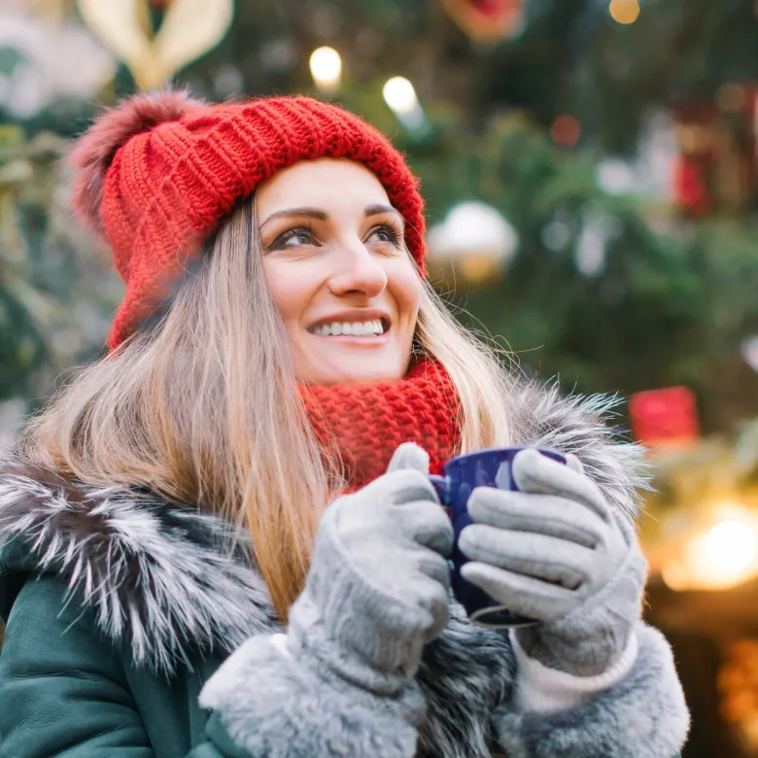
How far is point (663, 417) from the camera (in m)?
3.596
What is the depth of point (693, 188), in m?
4.930
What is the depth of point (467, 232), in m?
3.086
